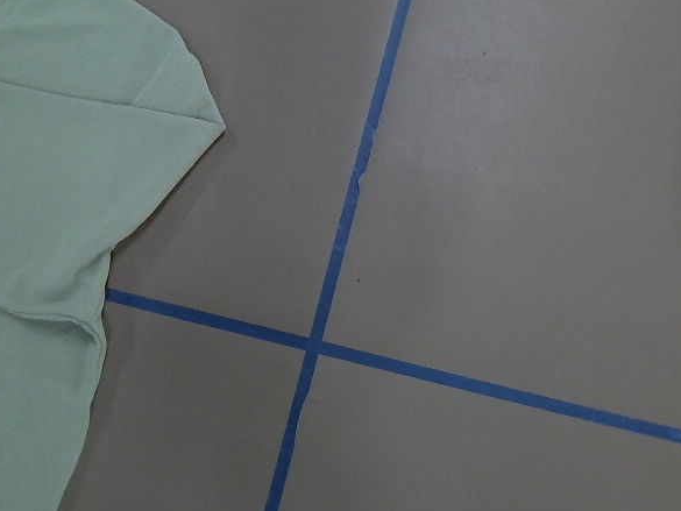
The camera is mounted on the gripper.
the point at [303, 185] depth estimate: 42.8 cm.
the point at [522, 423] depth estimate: 40.2 cm.
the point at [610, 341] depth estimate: 41.1 cm.
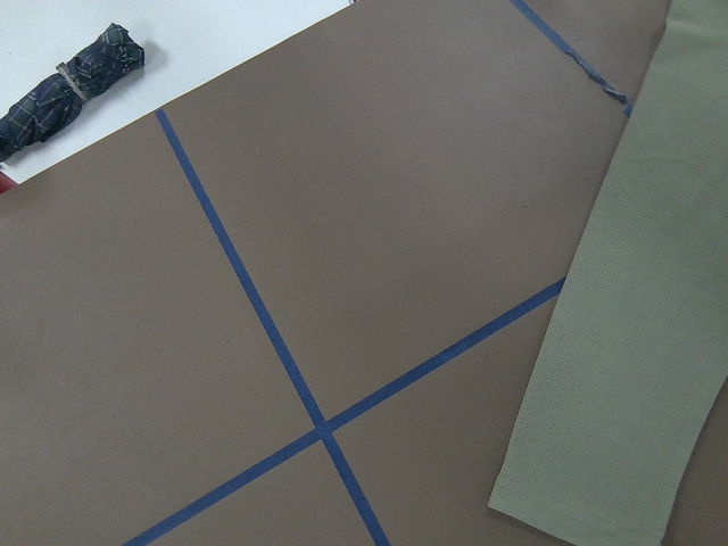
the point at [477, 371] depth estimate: 44.1 cm.
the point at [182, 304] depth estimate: 49.7 cm.
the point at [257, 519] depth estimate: 42.0 cm.
